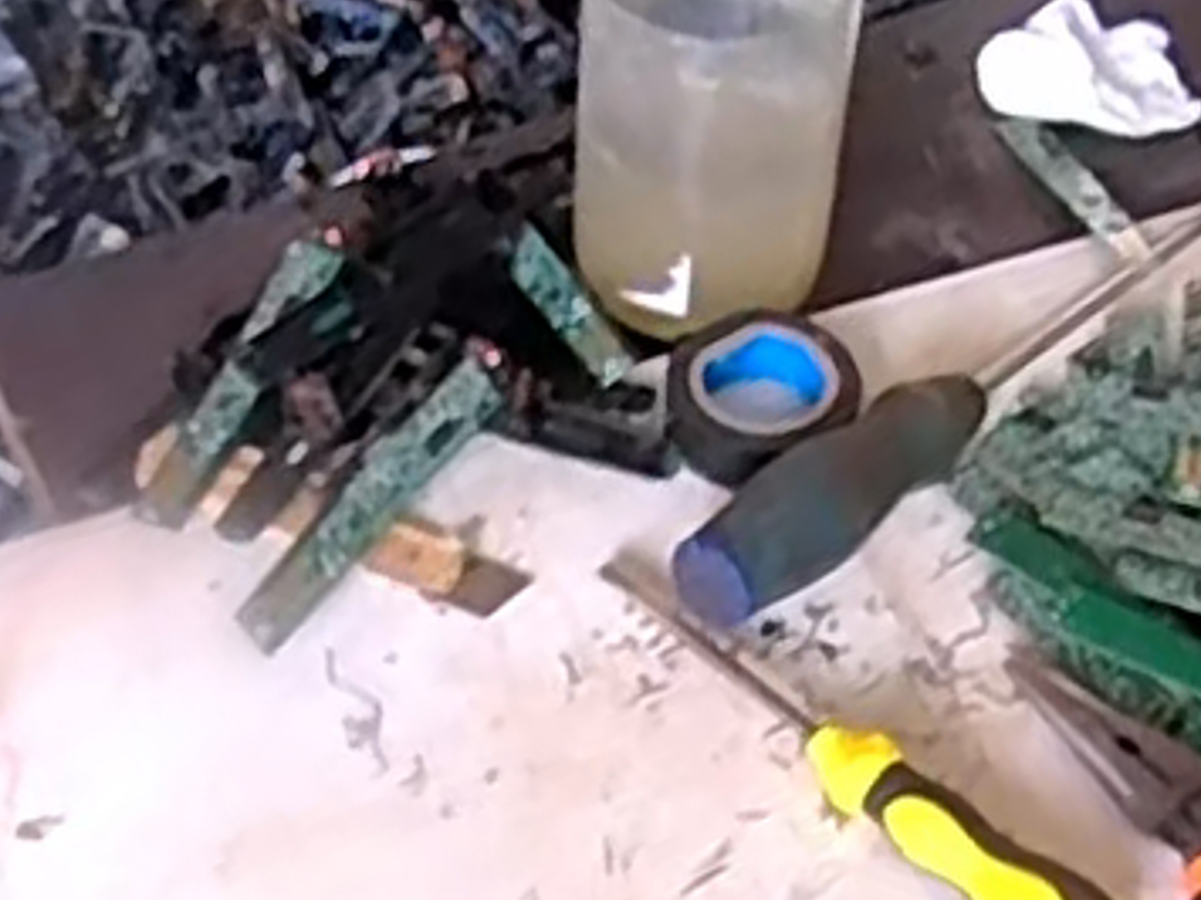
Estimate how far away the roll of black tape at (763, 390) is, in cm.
52.5
